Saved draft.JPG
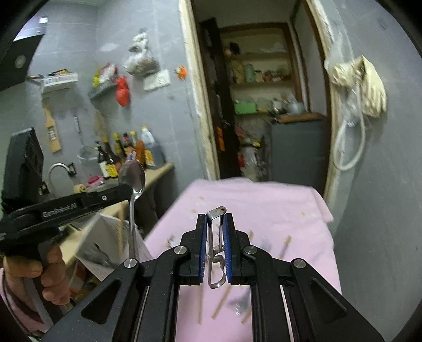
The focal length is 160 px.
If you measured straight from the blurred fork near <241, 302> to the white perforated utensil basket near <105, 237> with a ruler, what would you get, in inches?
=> ~11.4 in
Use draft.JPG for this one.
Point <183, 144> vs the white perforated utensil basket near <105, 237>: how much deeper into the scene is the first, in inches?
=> ~25.2 in
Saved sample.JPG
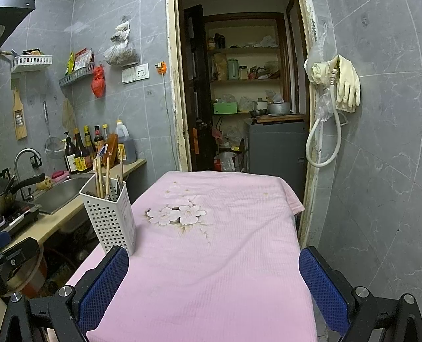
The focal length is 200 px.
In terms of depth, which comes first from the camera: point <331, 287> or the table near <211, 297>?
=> Point <331, 287>
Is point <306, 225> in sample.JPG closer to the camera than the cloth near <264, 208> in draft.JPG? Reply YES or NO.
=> NO
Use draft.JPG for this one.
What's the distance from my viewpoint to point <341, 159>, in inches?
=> ~25.6 in
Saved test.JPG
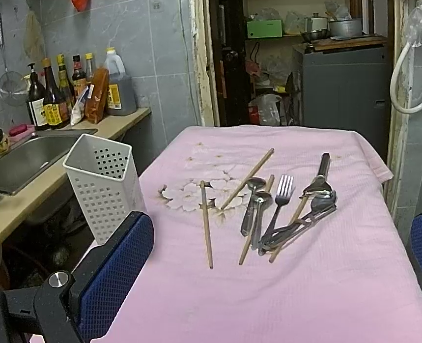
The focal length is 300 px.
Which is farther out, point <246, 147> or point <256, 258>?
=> Point <246, 147>
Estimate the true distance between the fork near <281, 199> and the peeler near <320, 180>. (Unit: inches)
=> ~3.7 in
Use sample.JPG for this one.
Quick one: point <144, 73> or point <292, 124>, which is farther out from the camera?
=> Point <292, 124>
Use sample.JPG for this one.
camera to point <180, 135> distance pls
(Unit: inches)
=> ~42.7 in
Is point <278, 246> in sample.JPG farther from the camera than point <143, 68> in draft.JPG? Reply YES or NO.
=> NO
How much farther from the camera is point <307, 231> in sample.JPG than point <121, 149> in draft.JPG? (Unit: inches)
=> 6.8 in
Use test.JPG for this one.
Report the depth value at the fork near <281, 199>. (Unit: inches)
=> ~20.4 in
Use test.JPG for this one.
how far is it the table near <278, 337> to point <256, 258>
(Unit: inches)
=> ~5.3 in
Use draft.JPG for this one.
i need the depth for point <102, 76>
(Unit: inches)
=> ~28.4 in
